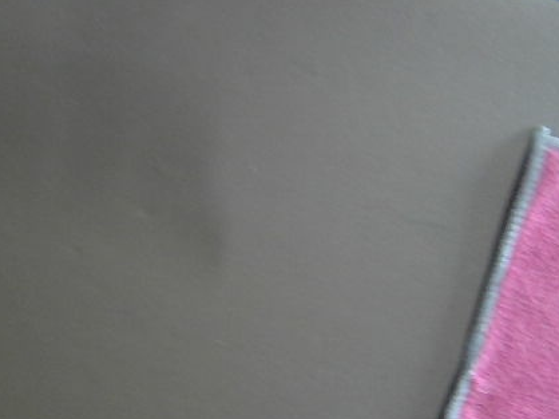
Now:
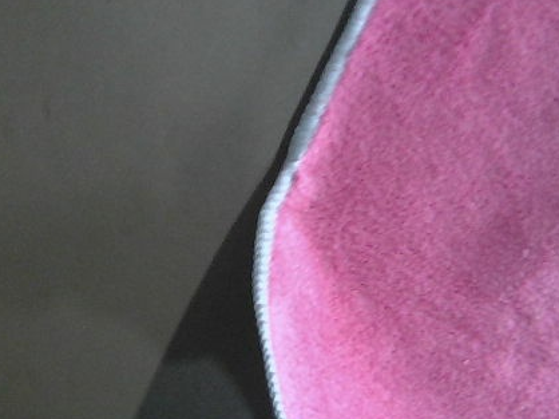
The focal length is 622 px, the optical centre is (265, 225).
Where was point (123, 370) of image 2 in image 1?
out of view
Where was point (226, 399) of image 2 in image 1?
out of view
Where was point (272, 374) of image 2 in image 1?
out of view
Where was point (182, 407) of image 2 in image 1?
out of view
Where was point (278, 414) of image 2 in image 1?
out of view
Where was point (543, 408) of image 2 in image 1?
out of view
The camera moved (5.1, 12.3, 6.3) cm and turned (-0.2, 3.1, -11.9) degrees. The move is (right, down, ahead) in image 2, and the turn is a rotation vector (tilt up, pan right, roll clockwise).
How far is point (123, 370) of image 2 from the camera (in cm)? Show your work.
Same point in image 1: out of view, so can't triangulate
Estimated depth ≈ 21.5 cm
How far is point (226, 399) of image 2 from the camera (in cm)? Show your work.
Same point in image 1: out of view, so can't triangulate
Estimated depth ≈ 22.4 cm
